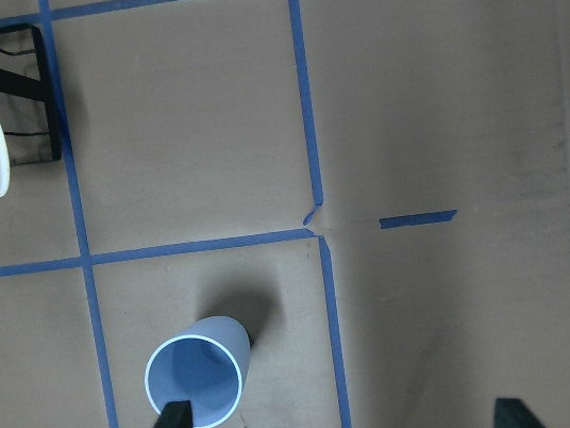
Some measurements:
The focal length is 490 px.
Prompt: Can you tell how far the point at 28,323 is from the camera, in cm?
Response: It's about 51.5 cm away.

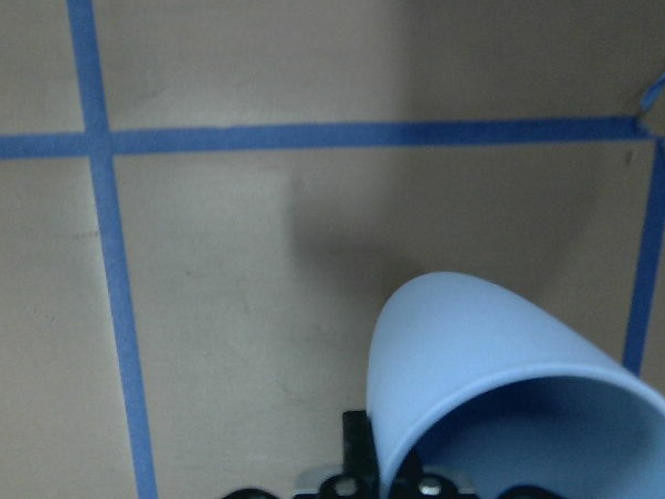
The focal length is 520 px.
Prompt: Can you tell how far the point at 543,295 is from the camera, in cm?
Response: It's about 23.4 cm away.

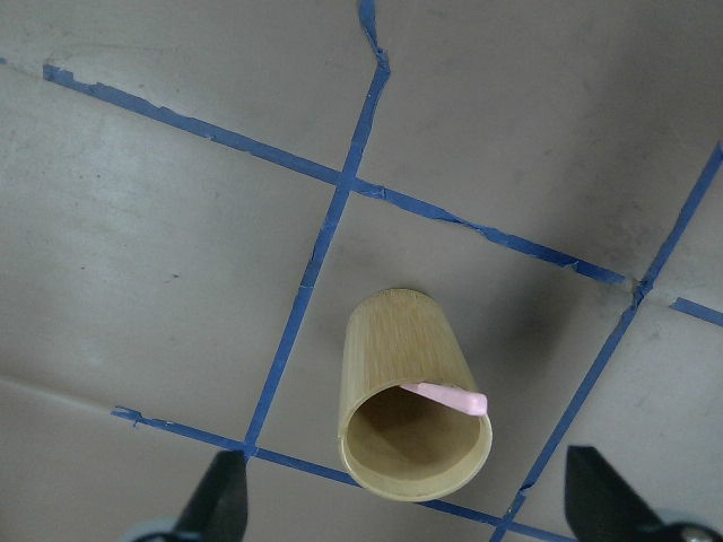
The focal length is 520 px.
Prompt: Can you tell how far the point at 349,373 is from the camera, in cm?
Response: It's about 31.4 cm away.

